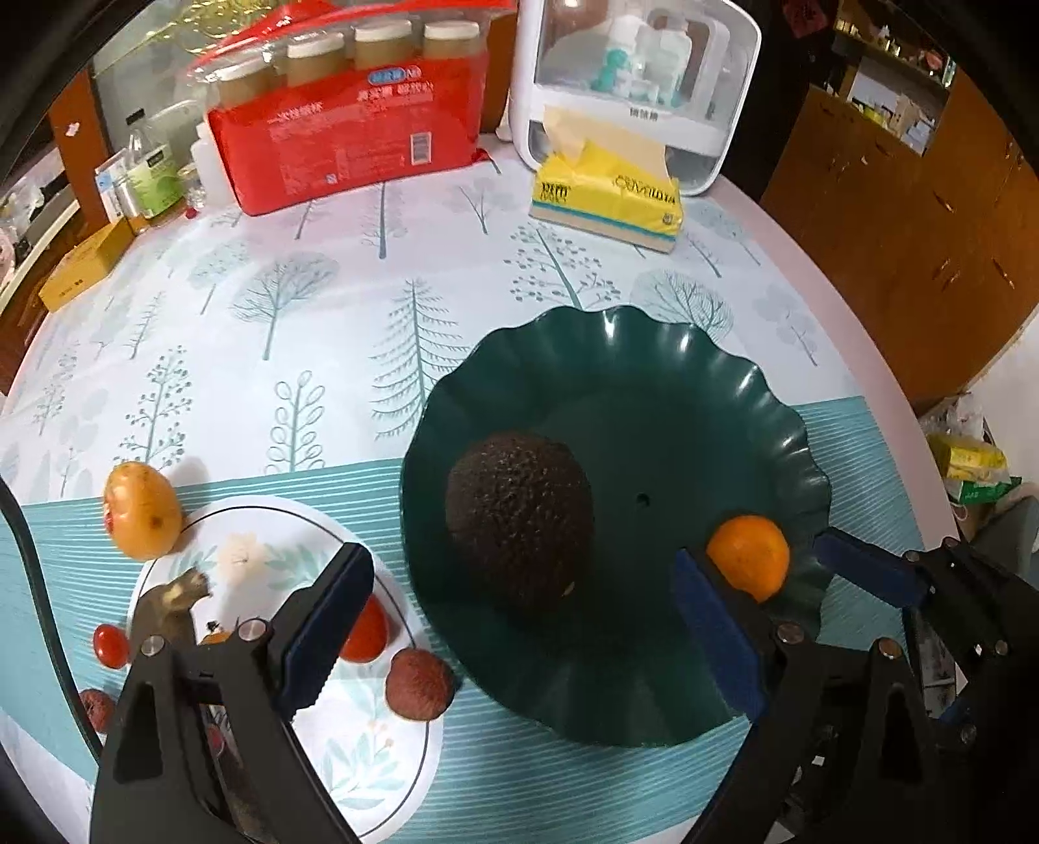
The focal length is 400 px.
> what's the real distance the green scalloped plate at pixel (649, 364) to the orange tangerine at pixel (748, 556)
13.0 cm
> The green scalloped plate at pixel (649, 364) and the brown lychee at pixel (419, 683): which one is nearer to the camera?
the brown lychee
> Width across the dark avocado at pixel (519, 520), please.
5.6 cm
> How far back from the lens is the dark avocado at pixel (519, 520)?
13.6 cm
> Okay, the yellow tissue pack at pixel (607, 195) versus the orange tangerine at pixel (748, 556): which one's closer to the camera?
the orange tangerine
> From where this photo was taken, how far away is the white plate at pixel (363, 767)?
12.9 cm
